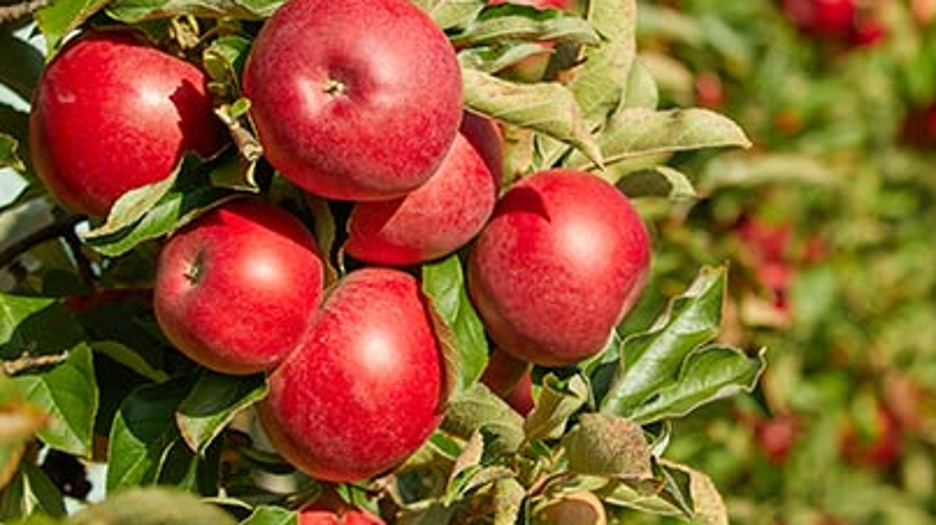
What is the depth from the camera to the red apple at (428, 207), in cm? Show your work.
Opposite edges: (348, 257), (499, 129)
Real size across the view ≈ 10.5 cm
Apparent size = √((499 − 348)² + (257 − 129)²) = 198 px
Focal length ≈ 1820 px
Depth = focal length × real size ÷ apparent size = 1820 × 10.5 ÷ 198 = 96.5 cm
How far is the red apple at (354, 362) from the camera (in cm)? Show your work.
Opposite edges: (356, 269), (355, 483)
Real size across the view ≈ 11.0 cm
Apparent size = √((356 − 355)² + (483 − 269)²) = 214 px
Depth = focal length × real size ÷ apparent size = 1820 × 11.0 ÷ 214 = 93.6 cm
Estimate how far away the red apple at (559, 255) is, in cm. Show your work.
Opposite edges: (559, 168), (559, 366)
Real size across the view ≈ 10.8 cm
Apparent size = 366 − 168 = 198 px
Depth = focal length × real size ÷ apparent size = 1820 × 10.8 ÷ 198 = 99.3 cm
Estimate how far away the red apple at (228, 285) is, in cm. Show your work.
Opposite edges: (238, 198), (238, 374)
Real size across the view ≈ 8.9 cm
Apparent size = 374 − 198 = 176 px
Depth = focal length × real size ÷ apparent size = 1820 × 8.9 ÷ 176 = 92.0 cm
